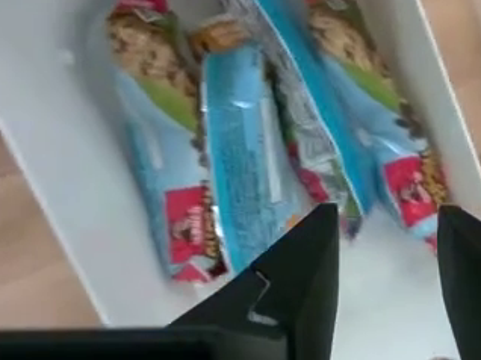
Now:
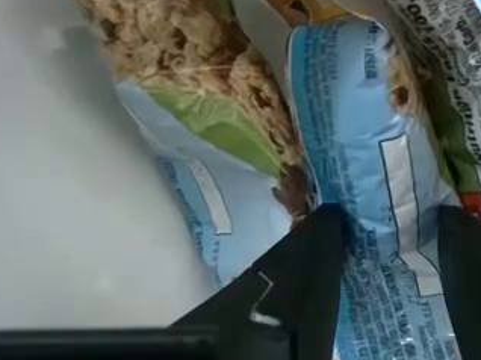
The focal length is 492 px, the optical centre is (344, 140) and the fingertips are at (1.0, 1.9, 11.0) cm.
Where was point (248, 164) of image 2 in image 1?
[179, 121]
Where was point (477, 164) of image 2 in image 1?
[292, 125]
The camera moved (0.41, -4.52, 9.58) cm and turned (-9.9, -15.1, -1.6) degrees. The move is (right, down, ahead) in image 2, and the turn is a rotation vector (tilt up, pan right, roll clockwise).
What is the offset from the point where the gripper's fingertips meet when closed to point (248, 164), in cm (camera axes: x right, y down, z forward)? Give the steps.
In image 1: (179, 121)
Lens distortion: small
Corrected for the turn = (179, 121) rotated by (9.9, 15.1, 1.6) degrees = (314, 34)
Shift in y = 34 - 164 = -130 px
Pixels from centre = 34 - 140 = -106 px
Depth = (focal length × move down - pixels from centre × move ahead) / shift = (492 × (-4.52) - (-106) × 9.58) / (-130) = (-2223.84 - (-1015.48)) / (-130) = -1208.36 / (-130) = 9.3 cm
Right of the camera = (x - centre x) × depth / focal length = (248 - 344) × 9.3 / 492 = -1.8 cm
Down from the camera = (y - centre y) × depth / focal length = (164 - 140) × 9.3 / 492 = 0.5 cm
From the fingertips = (right, down, depth) - fingertips = (-1.8, 0.5, 9.3) - (1.0, 1.9, 11.0) = (-2.8, -1.4, -1.7) cm
Would the fingertips close on that exact spot? no
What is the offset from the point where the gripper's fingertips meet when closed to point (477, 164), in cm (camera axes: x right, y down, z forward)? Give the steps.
In image 1: (292, 125)
Lens distortion: small
Corrected for the turn = (292, 125) rotated by (9.9, 15.1, 1.6) degrees = (425, 38)
Shift in y = 38 - 164 = -126 px
Pixels from centre = 38 - 140 = -102 px
Depth = (focal length × move down - pixels from centre × move ahead) / shift = (492 × (-4.52) - (-102) × 9.58) / (-126) = (-2223.84 - (-977.16)) / (-126) = -1246.68 / (-126) = 9.9 cm
Right of the camera = (x - centre x) × depth / focal length = (477 - 344) × 9.9 / 492 = 2.7 cm
Down from the camera = (y - centre y) × depth / focal length = (164 - 140) × 9.9 / 492 = 0.5 cm
From the fingertips = (right, down, depth) - fingertips = (2.7, 0.5, 9.9) - (1.0, 1.9, 11.0) = (1.7, -1.4, -1.1) cm
Would the fingertips close on that exact spot? maybe
